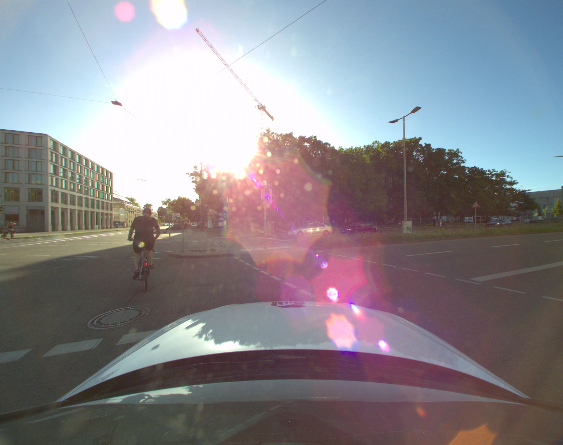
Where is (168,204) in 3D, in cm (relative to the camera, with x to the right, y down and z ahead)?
(-3031, -435, 5465)

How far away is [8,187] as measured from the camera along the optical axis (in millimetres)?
47391

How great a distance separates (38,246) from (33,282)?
1436 centimetres

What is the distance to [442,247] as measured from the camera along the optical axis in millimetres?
10705

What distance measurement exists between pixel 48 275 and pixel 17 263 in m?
3.71

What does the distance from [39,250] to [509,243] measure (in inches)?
1057

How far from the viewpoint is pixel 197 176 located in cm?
3029

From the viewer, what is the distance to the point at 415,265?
6977 millimetres

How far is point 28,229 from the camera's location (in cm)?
4884

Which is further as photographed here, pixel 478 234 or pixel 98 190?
pixel 98 190

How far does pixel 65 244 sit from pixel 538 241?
3200 centimetres

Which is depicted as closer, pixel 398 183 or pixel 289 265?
pixel 289 265

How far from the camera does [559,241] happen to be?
12507mm

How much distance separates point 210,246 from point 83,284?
762 cm

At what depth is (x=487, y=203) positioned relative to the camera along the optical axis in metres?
44.4

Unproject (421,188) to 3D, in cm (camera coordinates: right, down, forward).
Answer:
(3022, -711, 4695)

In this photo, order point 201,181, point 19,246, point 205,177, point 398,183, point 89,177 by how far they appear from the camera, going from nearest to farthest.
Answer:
point 19,246
point 201,181
point 205,177
point 398,183
point 89,177

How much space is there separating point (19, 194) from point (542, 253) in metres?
81.8

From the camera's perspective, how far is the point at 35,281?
5450mm

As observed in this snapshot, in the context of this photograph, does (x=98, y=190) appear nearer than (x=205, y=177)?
No

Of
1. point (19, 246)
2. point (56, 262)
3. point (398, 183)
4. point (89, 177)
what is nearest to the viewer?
point (56, 262)

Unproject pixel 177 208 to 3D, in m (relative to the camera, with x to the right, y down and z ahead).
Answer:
(-29.06, -3.45, 56.61)

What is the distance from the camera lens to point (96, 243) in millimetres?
16897
